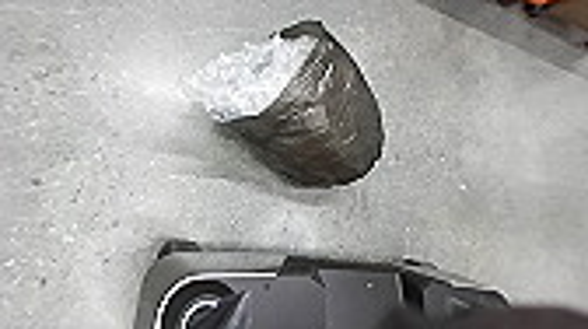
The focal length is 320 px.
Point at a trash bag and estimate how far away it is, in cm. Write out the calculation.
Location: (313, 134)
Edges: (280, 169), (352, 62)
Size in pixels = √((352 - 280)² + (169 - 62)²) = 129 px
Real size ≈ 25.9 cm
Depth = focal length × real size / size in pixels = 320 × 25.9 / 129 = 64.2 cm
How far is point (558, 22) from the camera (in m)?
1.43
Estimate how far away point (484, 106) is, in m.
1.13
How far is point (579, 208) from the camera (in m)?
1.27
